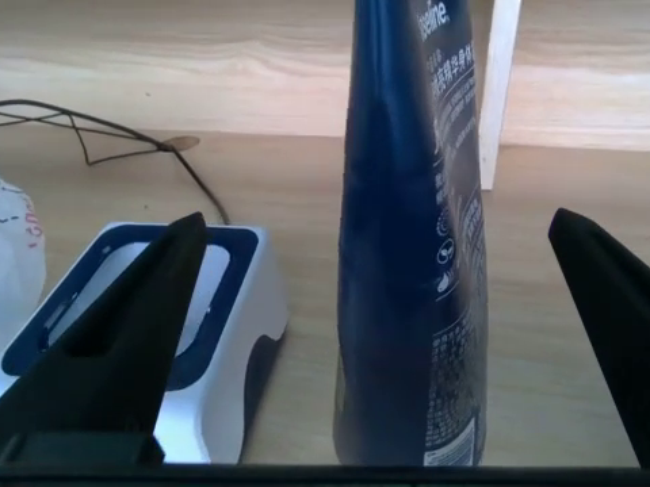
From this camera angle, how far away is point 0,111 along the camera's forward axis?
598 mm

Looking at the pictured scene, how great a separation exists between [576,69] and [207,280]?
0.374m

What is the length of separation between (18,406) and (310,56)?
0.421 metres

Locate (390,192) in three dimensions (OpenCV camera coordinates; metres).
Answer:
(0.011, -0.009, 0.075)

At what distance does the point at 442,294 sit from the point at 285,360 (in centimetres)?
17.4

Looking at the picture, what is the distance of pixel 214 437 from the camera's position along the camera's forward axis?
17.0 centimetres

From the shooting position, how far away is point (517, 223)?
342mm

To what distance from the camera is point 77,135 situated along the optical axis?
554 millimetres

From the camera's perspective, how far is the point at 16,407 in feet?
0.221

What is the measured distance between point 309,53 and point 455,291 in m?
0.398

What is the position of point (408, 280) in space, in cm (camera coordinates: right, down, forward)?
(1.6, 0.7, 8.2)

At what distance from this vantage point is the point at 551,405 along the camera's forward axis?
0.703ft

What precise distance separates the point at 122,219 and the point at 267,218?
0.129 m

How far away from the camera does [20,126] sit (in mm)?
607

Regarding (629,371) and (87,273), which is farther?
(87,273)

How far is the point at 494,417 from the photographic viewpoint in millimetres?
212

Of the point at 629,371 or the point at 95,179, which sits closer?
the point at 629,371

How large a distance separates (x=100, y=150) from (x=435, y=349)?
522 millimetres

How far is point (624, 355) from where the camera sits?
3.40 inches

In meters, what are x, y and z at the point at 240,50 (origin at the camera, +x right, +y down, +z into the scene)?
(-0.084, -0.194, 0.451)

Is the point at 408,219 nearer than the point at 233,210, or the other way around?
the point at 408,219

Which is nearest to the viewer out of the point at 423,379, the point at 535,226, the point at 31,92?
the point at 423,379

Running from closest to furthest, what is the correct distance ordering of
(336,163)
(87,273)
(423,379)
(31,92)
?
(423,379)
(87,273)
(336,163)
(31,92)
